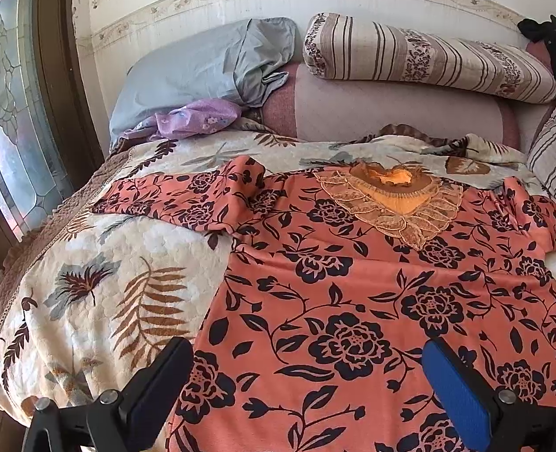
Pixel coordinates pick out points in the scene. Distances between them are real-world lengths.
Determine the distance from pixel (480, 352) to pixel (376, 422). Approximately 12.9 cm.
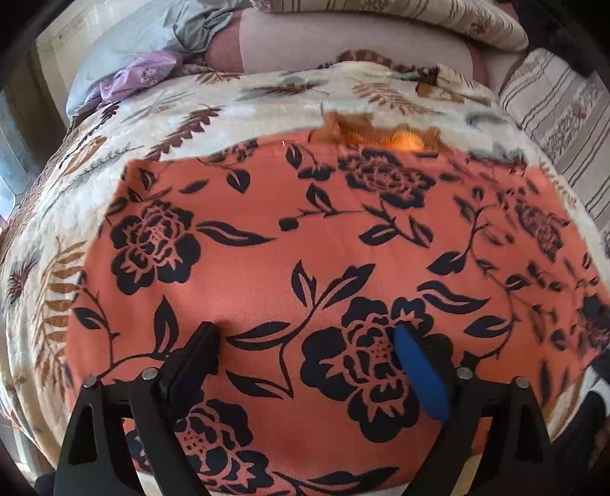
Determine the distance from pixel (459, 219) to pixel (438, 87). Approximately 48.2 cm.
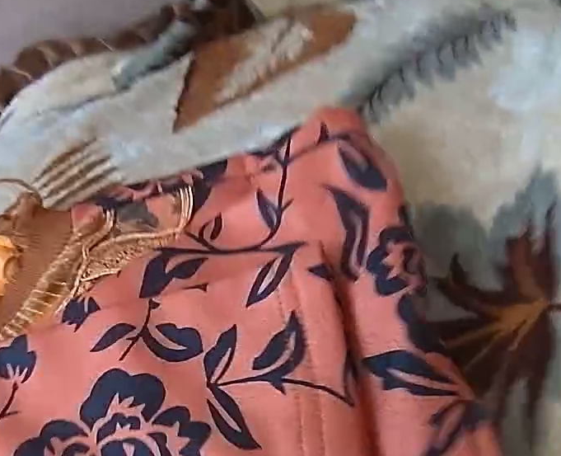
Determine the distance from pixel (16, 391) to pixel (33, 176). Approximately 18.7 cm.
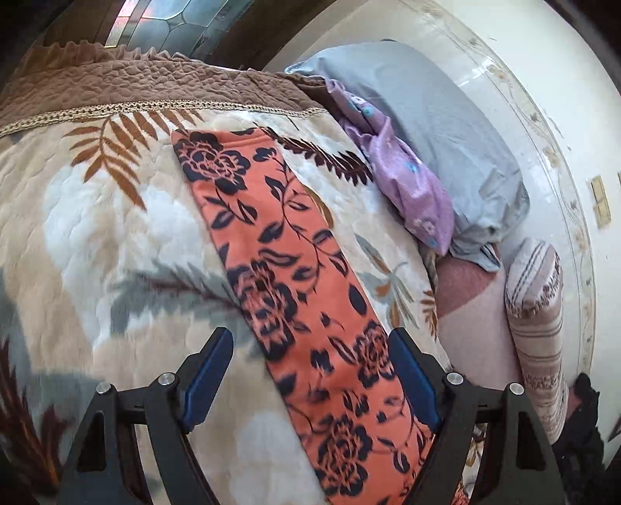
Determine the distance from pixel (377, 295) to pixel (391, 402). Approximately 13.7 cm.
